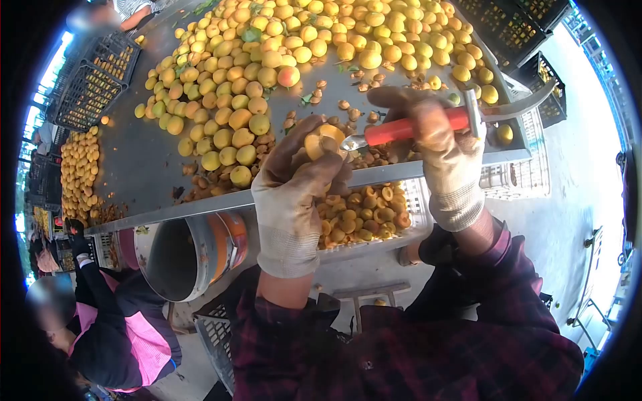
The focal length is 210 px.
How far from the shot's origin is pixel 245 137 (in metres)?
0.354

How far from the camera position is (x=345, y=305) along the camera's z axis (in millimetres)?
716

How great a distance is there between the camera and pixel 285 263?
182mm

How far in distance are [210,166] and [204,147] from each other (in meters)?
0.045

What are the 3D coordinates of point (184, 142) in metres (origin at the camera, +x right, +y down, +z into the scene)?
(-0.322, -0.123, 0.367)

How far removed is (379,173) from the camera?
31.5 centimetres

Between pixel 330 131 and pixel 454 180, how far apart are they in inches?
4.93

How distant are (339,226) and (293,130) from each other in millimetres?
412

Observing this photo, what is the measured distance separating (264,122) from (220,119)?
0.337ft

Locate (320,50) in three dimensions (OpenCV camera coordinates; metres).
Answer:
(-0.016, -0.333, 0.379)

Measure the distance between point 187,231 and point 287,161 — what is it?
14.89 inches

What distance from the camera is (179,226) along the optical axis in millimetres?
406

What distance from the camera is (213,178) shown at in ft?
1.209

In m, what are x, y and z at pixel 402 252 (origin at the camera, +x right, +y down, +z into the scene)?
(0.282, 0.211, 0.724)

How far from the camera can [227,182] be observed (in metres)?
0.361

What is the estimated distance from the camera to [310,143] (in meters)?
0.198

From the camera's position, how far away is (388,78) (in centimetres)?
39.8
